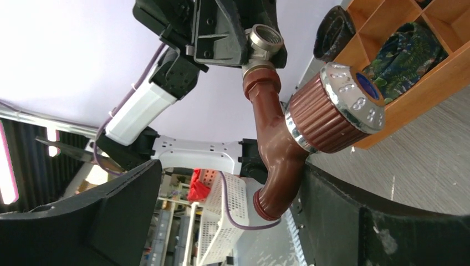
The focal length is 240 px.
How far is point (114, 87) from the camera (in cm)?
75.2
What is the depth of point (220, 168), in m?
0.519
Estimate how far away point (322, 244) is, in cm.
10.5
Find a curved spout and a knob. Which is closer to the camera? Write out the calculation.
Curved spout: pixel (282, 154), depth ≈ 12.1 cm
Knob: pixel (335, 112), depth ≈ 9.8 cm
Depths: 9.8 < 12.1
Closer: knob
